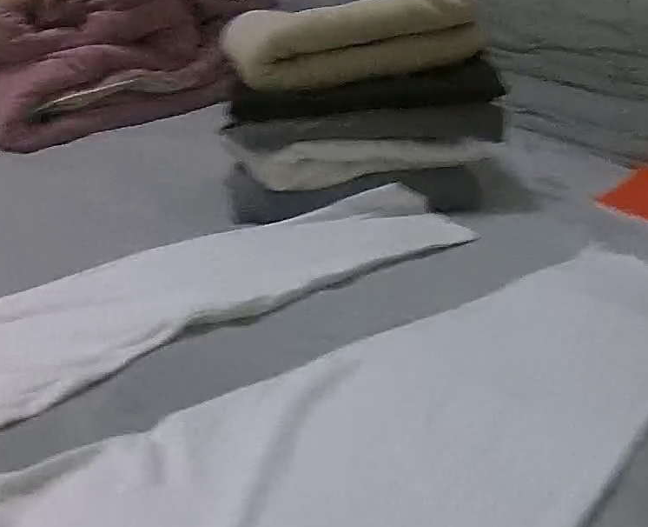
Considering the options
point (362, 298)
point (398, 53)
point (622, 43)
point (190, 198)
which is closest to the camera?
point (362, 298)

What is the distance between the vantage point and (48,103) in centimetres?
89.8

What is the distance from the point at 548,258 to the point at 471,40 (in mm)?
201

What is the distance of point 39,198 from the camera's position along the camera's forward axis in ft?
2.055

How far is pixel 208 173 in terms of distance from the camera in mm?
666

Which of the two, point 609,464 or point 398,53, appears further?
point 398,53

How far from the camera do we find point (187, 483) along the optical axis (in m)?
0.225

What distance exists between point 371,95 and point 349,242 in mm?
120

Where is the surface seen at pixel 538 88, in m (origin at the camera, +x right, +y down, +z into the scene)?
(0.268, -0.239, 0.802)

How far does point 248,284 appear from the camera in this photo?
1.302 ft

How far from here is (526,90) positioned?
2.655 ft

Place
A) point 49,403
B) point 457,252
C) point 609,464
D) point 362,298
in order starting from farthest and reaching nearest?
point 457,252, point 362,298, point 49,403, point 609,464

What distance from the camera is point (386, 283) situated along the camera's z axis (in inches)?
15.67

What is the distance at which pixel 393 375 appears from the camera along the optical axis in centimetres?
29.0

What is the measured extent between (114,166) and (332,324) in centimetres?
47.9

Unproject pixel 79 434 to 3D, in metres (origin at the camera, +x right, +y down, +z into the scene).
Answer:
(-0.107, 0.068, 0.261)

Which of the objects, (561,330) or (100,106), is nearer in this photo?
(561,330)

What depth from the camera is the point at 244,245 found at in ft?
1.521

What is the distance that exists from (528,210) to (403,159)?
0.119 meters

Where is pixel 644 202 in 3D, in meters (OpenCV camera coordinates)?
(0.300, -0.070, 0.569)

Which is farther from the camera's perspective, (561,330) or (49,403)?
(561,330)

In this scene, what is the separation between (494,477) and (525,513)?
0.85 inches

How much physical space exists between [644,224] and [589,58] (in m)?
0.331
